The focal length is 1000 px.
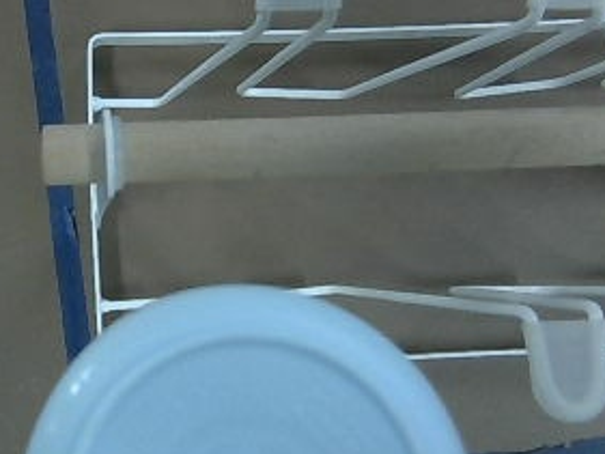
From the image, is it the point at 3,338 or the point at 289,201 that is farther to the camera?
the point at 289,201

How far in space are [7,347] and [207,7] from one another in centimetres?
15.6

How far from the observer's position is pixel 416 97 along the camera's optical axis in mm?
412

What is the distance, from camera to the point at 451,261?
41.0 cm

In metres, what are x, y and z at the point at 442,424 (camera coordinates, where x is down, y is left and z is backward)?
(0.028, -0.020, -0.149)

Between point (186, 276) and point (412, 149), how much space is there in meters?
0.179

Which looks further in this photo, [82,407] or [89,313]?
[89,313]

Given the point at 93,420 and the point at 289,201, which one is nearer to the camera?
the point at 93,420

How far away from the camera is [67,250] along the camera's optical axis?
0.381 metres

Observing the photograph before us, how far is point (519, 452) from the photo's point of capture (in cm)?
41.1

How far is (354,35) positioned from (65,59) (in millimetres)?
115

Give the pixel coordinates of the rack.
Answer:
(380,61)

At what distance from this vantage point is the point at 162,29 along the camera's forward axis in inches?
15.50

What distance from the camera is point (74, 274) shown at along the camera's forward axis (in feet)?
1.251

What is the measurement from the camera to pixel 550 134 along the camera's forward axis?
0.754ft

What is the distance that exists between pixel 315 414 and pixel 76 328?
0.251 m

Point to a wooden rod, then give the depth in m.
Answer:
[412, 143], 0.228 m

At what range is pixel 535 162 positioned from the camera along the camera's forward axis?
0.234 meters

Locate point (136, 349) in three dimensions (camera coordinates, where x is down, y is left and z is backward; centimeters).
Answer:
(1.8, 2.4, -14.2)
